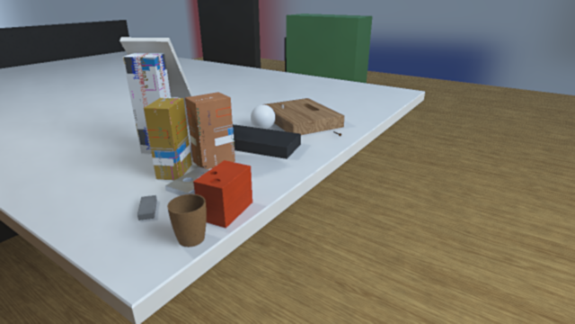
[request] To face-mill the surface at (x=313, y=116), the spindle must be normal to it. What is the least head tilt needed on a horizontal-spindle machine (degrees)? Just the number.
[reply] 88
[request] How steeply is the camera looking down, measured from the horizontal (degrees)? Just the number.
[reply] 25
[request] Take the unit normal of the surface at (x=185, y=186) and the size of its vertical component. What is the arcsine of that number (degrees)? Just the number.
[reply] 89
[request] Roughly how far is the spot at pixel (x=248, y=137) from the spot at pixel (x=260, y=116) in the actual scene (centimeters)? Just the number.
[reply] 10
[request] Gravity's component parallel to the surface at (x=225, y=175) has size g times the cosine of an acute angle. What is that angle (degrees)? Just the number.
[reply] 90
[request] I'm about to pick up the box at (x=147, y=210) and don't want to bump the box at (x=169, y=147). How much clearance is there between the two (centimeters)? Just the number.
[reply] 7
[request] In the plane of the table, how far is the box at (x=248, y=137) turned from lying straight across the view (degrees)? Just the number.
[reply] 22
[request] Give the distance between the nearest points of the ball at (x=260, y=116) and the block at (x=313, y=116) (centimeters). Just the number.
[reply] 1
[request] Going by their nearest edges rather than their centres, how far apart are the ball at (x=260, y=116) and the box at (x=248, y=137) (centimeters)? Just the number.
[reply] 3
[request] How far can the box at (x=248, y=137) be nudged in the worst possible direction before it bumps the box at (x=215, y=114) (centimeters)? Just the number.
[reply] 2
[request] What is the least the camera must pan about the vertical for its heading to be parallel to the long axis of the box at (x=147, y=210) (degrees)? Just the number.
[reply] 14
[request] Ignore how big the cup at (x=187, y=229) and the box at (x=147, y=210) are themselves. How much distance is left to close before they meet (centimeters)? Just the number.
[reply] 6
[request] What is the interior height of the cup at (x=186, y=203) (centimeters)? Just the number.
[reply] 5
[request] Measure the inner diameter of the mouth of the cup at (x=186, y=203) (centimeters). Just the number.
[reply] 4
